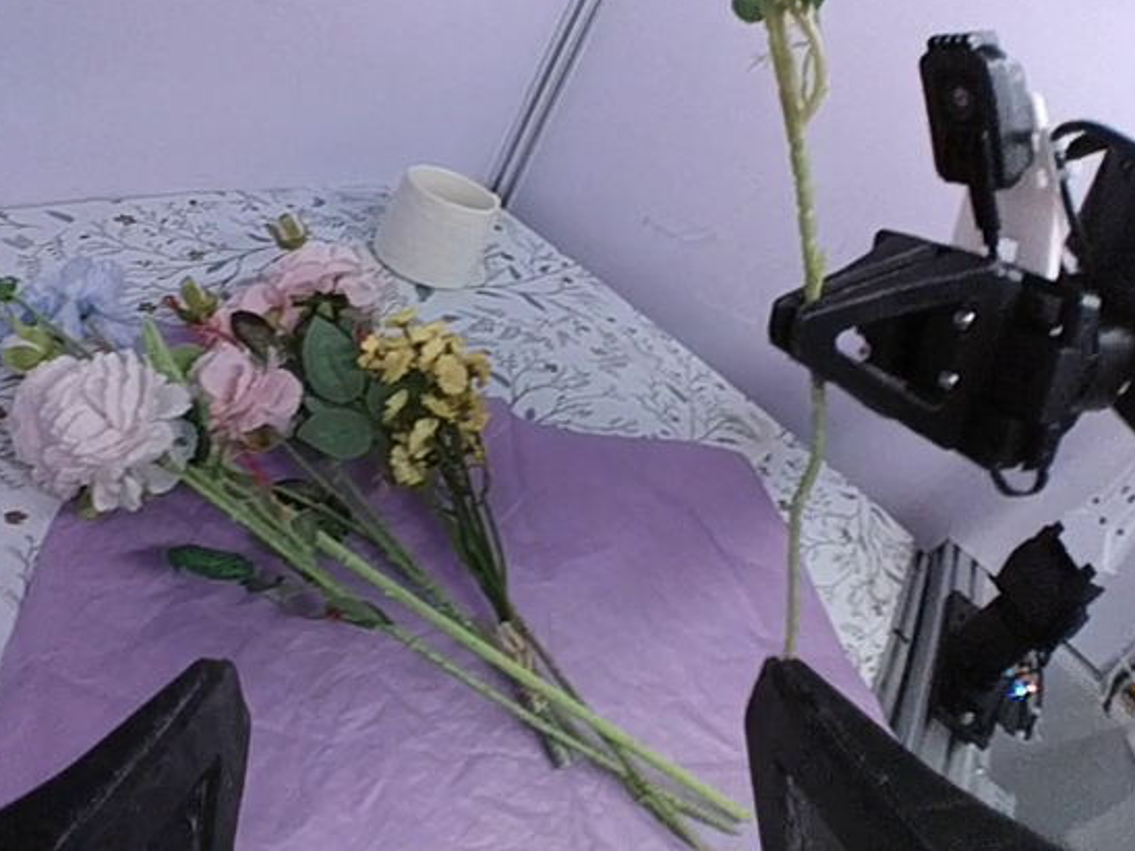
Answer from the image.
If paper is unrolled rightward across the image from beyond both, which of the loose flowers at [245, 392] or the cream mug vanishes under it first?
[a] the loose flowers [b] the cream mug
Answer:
a
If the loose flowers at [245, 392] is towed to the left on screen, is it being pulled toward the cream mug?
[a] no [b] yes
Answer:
a
